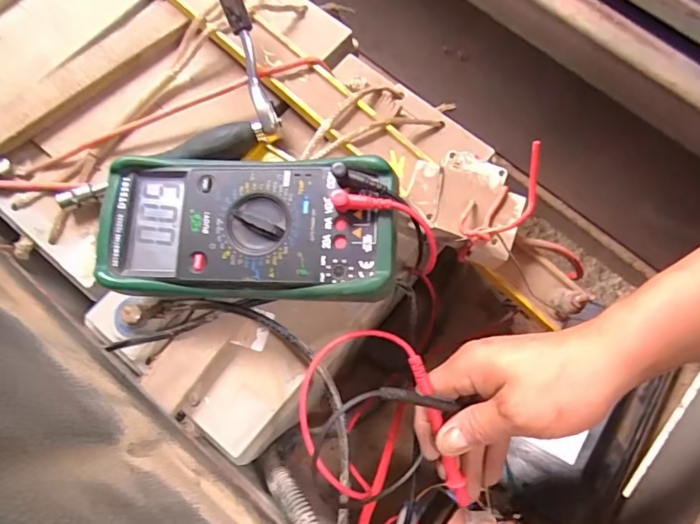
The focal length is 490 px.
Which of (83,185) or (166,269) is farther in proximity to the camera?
(83,185)

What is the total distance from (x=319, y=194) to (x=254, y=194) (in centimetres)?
4.4

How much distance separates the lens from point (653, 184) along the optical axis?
0.59 metres

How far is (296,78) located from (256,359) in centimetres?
23.1

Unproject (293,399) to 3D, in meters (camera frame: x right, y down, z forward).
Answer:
(-0.041, 0.101, 0.357)

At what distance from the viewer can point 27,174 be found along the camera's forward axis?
16.41 inches

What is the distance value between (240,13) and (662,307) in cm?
35.4

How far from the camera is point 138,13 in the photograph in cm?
45.8

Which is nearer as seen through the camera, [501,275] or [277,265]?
[277,265]

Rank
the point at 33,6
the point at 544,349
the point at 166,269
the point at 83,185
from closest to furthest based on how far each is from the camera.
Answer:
the point at 544,349, the point at 166,269, the point at 83,185, the point at 33,6

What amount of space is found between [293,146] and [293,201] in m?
0.11

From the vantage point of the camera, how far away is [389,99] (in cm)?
41.6

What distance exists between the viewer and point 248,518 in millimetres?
203

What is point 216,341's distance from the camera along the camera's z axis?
13.80 inches

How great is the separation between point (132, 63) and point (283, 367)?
0.30m

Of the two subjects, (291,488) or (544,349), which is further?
(291,488)

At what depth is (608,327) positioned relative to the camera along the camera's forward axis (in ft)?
0.93

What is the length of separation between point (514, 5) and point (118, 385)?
0.38 meters

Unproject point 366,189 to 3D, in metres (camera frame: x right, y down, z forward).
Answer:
(0.011, -0.046, 0.306)

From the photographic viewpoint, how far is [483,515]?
35.1 cm

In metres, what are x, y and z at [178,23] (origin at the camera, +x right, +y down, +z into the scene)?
(-0.152, -0.213, 0.444)

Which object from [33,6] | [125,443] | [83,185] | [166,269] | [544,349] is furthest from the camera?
[33,6]

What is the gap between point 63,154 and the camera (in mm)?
428
